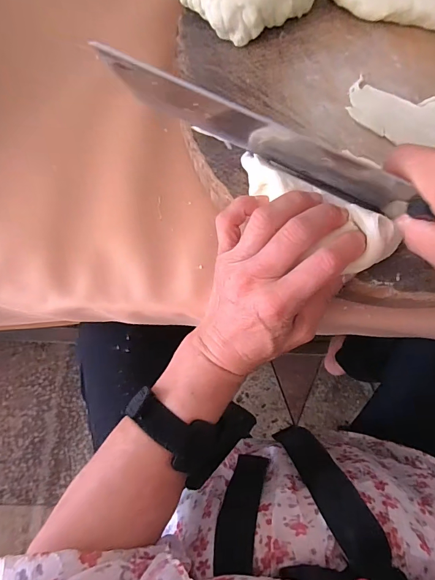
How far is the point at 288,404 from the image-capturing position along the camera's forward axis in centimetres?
93.7

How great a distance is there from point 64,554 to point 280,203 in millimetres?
233

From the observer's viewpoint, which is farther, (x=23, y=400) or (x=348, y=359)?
(x=23, y=400)

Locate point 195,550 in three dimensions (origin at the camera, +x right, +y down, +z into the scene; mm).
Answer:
(-15, 195, 256)

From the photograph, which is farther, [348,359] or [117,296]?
[348,359]

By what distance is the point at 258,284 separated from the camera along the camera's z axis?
21.7 cm

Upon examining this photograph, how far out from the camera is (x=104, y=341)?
15.52 inches

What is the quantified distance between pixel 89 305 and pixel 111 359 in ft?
0.391

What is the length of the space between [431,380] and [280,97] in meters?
0.351

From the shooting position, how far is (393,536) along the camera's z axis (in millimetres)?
226

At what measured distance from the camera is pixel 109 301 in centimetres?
29.4

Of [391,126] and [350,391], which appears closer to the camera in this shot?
[391,126]

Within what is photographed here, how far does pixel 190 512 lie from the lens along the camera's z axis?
0.962ft

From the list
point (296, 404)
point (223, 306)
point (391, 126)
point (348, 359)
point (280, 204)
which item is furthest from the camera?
point (296, 404)

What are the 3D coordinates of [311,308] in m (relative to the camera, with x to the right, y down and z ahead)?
(0.063, 0.013, 0.232)

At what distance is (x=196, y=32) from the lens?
29.2cm

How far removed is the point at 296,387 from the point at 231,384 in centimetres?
75.1

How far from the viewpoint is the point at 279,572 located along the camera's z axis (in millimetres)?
225

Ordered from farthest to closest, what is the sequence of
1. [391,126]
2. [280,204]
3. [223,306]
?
[391,126], [223,306], [280,204]

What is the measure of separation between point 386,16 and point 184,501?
42.5cm

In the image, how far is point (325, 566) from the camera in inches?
8.75

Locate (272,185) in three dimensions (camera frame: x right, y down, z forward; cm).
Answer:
(3.8, -6.7, 24.1)
